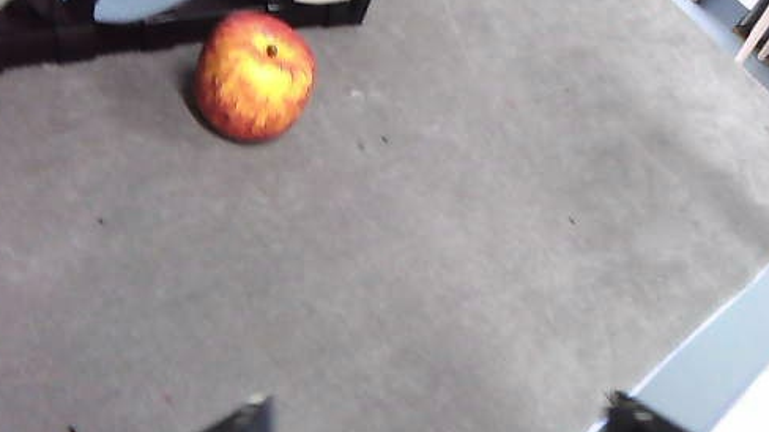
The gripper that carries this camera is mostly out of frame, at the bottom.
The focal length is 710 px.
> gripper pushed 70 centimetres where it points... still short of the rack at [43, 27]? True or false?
false
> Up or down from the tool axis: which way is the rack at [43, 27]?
up
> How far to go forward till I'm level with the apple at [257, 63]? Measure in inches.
12.9 inches
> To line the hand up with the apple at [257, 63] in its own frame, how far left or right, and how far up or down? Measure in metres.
left: 0.109 metres, up: 0.040 metres
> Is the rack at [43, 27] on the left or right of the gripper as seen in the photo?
left
